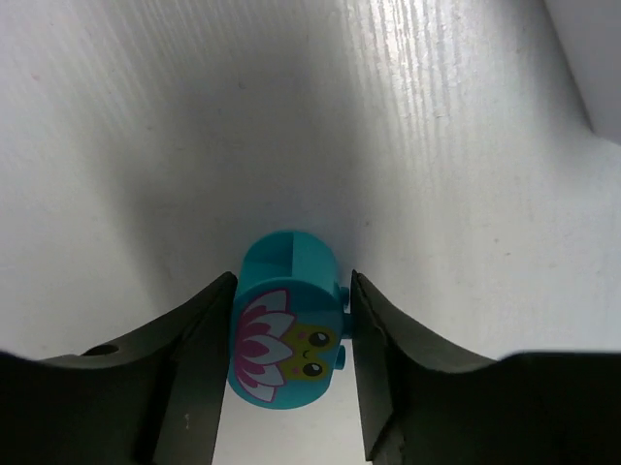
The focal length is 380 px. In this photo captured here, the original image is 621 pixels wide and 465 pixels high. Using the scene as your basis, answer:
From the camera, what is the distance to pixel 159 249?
0.15m

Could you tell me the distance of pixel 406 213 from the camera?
0.14 m

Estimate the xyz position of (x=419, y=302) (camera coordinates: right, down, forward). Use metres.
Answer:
(0.047, 0.028, 0.162)

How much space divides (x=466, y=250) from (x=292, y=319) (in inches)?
2.99

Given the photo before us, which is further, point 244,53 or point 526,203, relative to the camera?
point 526,203

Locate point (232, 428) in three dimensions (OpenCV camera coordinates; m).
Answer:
(-0.043, 0.105, 0.207)

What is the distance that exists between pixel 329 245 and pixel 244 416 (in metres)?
0.11

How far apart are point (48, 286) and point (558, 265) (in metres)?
0.21

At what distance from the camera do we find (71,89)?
0.12 metres

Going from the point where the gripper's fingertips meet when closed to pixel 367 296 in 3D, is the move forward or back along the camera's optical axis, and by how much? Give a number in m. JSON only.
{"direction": "back", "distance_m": 0.034}

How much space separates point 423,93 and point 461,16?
23 millimetres

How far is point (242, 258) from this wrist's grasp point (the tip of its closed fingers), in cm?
2.3

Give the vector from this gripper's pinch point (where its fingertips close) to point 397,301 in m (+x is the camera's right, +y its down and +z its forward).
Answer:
(0.043, 0.011, 0.013)

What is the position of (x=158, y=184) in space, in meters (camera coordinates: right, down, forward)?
(-0.055, -0.019, 0.136)

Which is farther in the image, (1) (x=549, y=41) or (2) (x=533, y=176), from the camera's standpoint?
(2) (x=533, y=176)

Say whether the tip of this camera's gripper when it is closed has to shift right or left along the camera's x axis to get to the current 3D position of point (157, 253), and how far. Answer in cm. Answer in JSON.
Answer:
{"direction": "left", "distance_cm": 5.5}

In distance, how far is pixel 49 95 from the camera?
121mm

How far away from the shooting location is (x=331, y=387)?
0.623 ft

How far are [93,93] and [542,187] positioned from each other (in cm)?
15.7

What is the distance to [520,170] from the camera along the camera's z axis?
133 mm

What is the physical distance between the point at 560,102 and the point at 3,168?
19.1 cm

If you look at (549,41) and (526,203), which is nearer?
(549,41)

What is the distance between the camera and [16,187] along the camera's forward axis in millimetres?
137

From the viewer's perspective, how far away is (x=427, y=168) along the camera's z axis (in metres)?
0.13

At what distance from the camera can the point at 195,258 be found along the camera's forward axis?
0.15 metres
